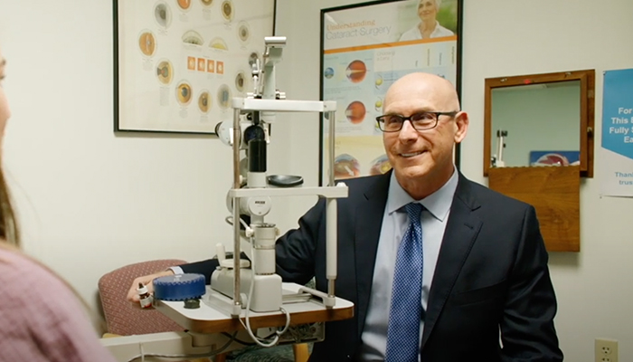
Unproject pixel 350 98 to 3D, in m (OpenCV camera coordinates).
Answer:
(0.19, -0.45, 3.19)

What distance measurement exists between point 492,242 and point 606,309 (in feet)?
3.91

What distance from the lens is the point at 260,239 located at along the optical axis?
4.36ft

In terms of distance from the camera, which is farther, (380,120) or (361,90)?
(361,90)

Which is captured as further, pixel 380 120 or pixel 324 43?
pixel 324 43

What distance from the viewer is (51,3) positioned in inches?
85.5

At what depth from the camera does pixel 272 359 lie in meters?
2.40

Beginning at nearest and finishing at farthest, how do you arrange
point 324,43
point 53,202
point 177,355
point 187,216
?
point 177,355
point 53,202
point 187,216
point 324,43

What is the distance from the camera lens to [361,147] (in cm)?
318

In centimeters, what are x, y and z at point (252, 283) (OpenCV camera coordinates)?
(-14, 22, 127)

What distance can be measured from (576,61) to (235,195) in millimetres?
1920

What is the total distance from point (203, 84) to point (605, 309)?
2067 mm

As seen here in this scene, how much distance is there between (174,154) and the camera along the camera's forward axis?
2684mm

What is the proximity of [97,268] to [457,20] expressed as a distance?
78.4 inches

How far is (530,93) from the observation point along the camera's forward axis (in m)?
2.63

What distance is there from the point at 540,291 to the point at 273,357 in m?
1.22

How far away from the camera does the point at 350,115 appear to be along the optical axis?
3195 millimetres

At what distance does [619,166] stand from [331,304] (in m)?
1.69

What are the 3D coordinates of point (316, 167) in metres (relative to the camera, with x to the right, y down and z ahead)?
(0.00, -0.08, 3.35)

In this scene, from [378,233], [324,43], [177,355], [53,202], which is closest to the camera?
[177,355]

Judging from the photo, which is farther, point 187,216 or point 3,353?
point 187,216

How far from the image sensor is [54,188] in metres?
2.20

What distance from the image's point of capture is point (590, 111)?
248 cm
